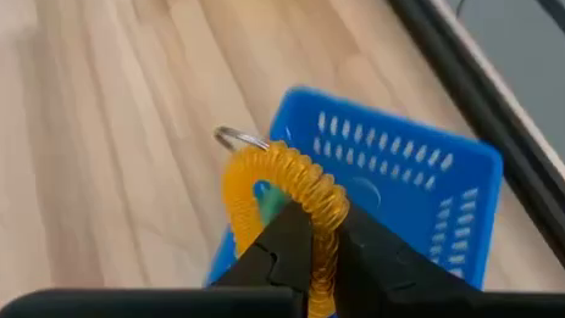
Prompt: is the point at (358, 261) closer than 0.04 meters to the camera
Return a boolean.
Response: false

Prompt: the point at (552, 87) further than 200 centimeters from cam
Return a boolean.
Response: false

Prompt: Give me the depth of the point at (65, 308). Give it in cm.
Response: 3.4 centimeters

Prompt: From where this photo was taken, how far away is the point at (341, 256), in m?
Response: 0.085 meters

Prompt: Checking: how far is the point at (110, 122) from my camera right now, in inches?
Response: 10.5 inches

